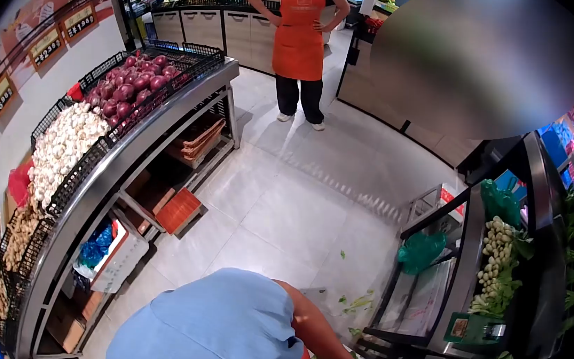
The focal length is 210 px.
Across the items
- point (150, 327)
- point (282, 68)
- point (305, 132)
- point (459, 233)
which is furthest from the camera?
point (305, 132)

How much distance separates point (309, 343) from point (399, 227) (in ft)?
4.835

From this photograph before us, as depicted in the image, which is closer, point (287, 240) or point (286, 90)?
point (287, 240)

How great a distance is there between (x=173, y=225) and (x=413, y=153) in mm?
2314

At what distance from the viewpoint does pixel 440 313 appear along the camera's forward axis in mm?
563

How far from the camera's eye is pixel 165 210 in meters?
1.170

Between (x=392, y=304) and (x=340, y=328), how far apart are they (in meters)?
0.409

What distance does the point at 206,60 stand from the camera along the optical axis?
927mm

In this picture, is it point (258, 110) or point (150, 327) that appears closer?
point (150, 327)

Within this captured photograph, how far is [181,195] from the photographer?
4.068ft

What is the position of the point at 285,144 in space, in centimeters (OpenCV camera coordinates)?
(-1.5, -29.6, 177.5)

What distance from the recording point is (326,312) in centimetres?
116.2

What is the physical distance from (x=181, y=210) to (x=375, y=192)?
4.765 feet

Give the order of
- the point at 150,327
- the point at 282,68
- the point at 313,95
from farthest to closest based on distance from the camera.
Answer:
the point at 313,95 > the point at 282,68 > the point at 150,327

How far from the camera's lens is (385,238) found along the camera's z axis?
1412 mm

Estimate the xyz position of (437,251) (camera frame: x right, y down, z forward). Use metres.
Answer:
(1.037, 0.470, 1.135)

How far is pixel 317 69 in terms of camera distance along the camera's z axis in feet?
4.720

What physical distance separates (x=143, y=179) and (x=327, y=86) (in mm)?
2024

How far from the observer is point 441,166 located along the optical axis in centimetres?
208.3

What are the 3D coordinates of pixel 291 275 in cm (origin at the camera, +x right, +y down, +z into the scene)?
(3.4, 61.5, 128.1)

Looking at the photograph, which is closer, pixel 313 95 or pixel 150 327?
pixel 150 327

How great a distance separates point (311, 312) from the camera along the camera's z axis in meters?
0.325

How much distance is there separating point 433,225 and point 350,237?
823mm
